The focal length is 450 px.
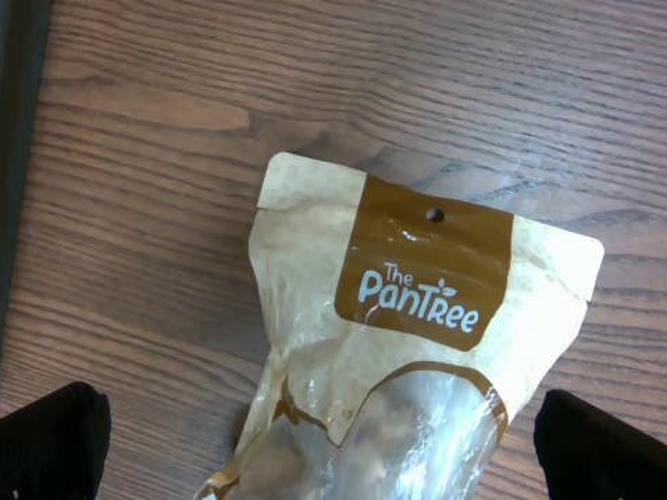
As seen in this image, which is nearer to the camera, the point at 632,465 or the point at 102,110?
the point at 632,465

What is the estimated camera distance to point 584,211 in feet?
0.682

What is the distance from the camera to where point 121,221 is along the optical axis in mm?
231

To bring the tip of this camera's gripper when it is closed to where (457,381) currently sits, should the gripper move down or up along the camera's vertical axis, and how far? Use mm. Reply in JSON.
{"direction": "down", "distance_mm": 24}

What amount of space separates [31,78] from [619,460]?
0.272m

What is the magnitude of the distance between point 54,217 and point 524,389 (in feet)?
0.826

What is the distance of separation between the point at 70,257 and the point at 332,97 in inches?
6.37

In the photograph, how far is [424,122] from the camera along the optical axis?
21.0cm

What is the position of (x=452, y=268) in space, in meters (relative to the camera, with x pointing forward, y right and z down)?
(0.189, 0.049, 0.008)

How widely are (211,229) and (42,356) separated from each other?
0.124 meters

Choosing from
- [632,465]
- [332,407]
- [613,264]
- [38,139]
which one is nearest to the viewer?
[632,465]

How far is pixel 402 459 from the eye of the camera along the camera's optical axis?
198 mm

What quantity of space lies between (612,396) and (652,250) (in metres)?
0.071

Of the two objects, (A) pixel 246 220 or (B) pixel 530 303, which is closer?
(B) pixel 530 303

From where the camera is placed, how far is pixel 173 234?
0.751 feet

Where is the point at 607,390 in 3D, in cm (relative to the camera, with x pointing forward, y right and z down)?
(21.6, 12.9, 6.7)

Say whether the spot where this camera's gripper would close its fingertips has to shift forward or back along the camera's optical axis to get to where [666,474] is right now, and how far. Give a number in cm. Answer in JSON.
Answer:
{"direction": "back", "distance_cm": 3.2}

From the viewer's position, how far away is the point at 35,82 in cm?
22.1

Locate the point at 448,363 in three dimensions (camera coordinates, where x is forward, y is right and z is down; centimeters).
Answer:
(19.6, 4.9, 4.9)

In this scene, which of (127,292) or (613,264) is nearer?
(613,264)

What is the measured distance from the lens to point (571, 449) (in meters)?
0.084

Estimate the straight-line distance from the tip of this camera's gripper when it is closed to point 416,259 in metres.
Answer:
0.105

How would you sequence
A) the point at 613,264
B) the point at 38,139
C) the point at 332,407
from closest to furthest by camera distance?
the point at 332,407 < the point at 613,264 < the point at 38,139

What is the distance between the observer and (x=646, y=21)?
0.197 metres

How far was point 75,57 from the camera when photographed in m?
0.223

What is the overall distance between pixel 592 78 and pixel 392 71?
8.8cm

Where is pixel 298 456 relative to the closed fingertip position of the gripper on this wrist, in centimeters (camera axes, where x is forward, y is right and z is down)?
(9.5, -1.1, 5.3)
